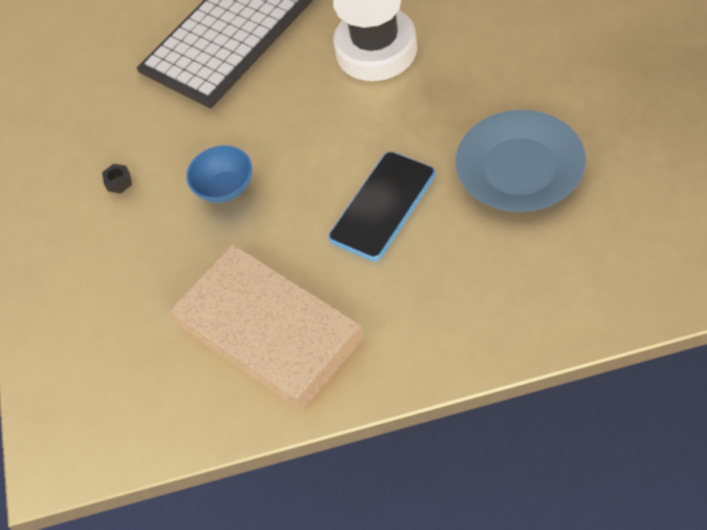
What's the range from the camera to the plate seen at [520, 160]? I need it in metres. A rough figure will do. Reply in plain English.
The photo places the plate seen at [520, 160] at a depth of 1.3 m.
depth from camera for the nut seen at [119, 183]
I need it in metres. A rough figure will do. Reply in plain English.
From the viewpoint of this photo, the nut seen at [119, 183] is 1.4 m away.
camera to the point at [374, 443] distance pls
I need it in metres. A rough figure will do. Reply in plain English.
In camera coordinates, the point at [374, 443] has a depth of 1.9 m.
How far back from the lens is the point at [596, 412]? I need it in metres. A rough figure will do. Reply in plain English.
The distance between the lens and the point at [596, 412] is 1.9 m.
